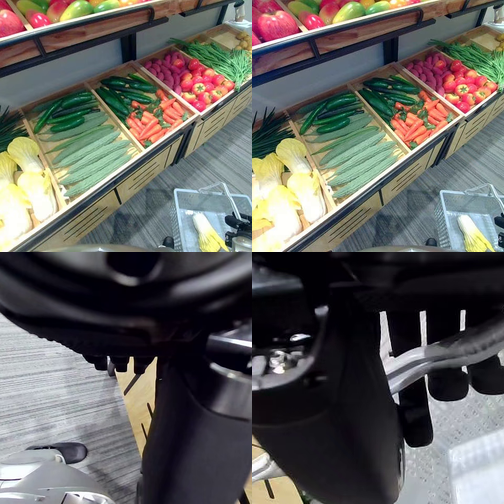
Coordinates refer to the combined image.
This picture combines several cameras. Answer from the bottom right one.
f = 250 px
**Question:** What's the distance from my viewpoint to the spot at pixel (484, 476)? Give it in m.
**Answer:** That's 0.361m.

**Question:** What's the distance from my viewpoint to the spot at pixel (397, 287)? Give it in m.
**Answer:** That's 0.058m.

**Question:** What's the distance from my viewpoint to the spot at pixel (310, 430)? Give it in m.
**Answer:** That's 0.065m.

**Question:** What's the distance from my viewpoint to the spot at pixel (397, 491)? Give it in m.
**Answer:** That's 0.103m.

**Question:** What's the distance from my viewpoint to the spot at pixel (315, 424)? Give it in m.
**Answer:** That's 0.064m.

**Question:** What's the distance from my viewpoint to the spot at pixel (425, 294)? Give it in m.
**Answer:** That's 0.060m.

